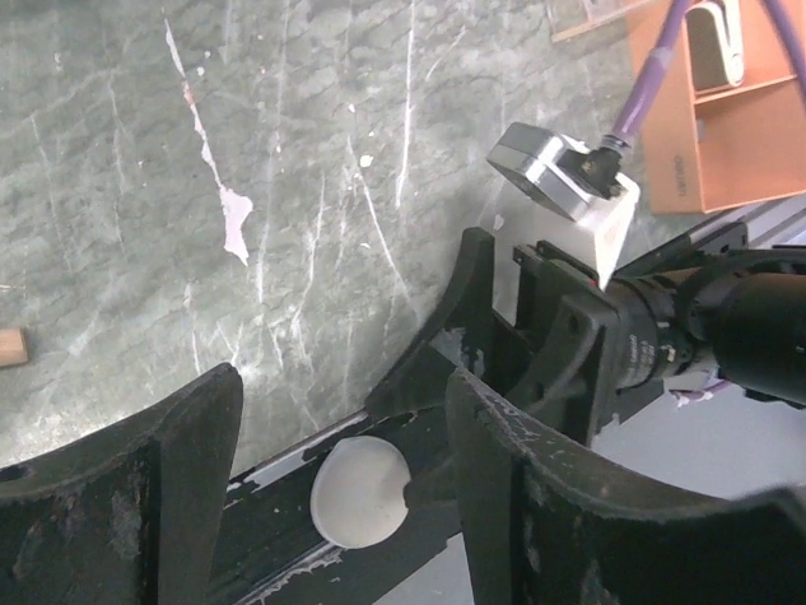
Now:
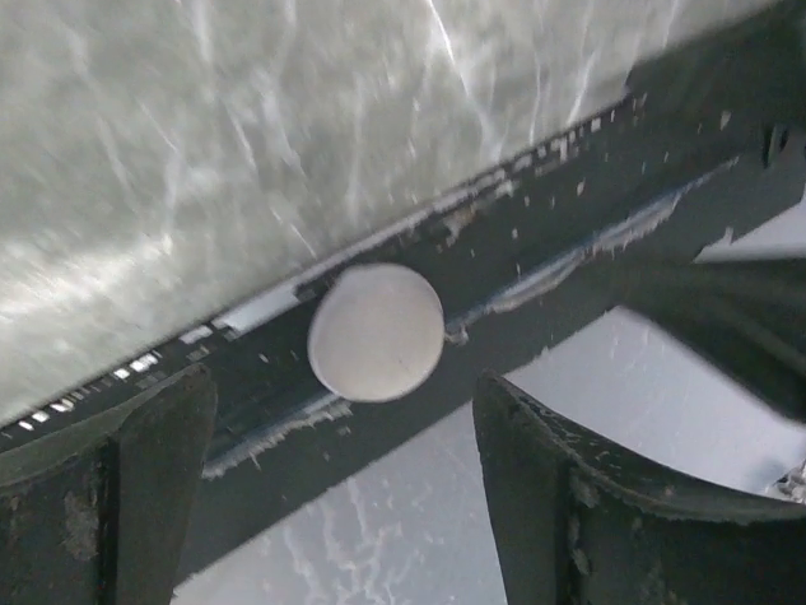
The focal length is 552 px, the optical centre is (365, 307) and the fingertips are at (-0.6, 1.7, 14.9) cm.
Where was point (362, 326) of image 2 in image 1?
[352, 479]
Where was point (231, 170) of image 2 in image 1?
[267, 367]
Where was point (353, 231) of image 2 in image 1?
[344, 410]
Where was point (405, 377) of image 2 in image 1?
[385, 523]
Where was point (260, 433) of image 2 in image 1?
[269, 581]
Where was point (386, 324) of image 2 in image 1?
[370, 479]
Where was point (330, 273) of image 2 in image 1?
[328, 442]
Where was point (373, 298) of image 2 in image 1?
[360, 458]
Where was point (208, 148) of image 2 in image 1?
[254, 352]
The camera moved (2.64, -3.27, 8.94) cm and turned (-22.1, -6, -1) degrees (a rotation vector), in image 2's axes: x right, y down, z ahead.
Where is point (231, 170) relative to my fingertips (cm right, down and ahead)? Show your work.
Match in image 1: (267, 367)
Lens distortion: small
Corrected for the turn = (267, 367) rotated by (22.1, 6, 1) degrees = (325, 149)
Parallax in x = 325 − 231 = 94 px
Pixels from centre = 325 − 365 = -40 px
Depth = (focal length × move right − pixels from centre × move ahead) ÷ parallax = (552 × 2.64 − (-40) × 8.94) ÷ 94 = (1457.28 − (-357.6)) ÷ 94 = 1814.88 ÷ 94 = 19.3 cm
Right of the camera = (x − centre x) × depth ÷ focal length = (231 − 365) × 19.3 ÷ 552 = -4.7 cm
Down from the camera = (y − centre y) × depth ÷ focal length = (170 − 307) × 19.3 ÷ 552 = -4.8 cm
From the fingertips = (right, down, depth) − fingertips = (-4.7, -4.8, 19.3) − (-0.6, 1.7, 14.9) = (-4.1, -6.5, 4.4) cm
Between the fingers? no
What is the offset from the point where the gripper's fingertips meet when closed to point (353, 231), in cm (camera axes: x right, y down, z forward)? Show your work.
Match in image 1: (344, 410)
Lens distortion: small
Corrected for the turn = (344, 410) rotated by (22.1, 6, 1) degrees = (403, 194)
Parallax in x = 403 − 353 = 50 px
Pixels from centre = 403 − 365 = 38 px
Depth = (focal length × move right − pixels from centre × move ahead) ÷ parallax = (552 × 2.64 − 38 × 8.94) ÷ 50 = (1457.28 − 339.72) ÷ 50 = 1117.56 ÷ 50 = 22.4 cm
Right of the camera = (x − centre x) × depth ÷ focal length = (353 − 365) × 22.4 ÷ 552 = -0.5 cm
Down from the camera = (y − centre y) × depth ÷ focal length = (231 − 307) × 22.4 ÷ 552 = -3.1 cm
From the fingertips = (right, down, depth) − fingertips = (-0.5, -3.1, 22.4) − (-0.6, 1.7, 14.9) = (0.1, -4.8, 7.5) cm
Between the fingers? no
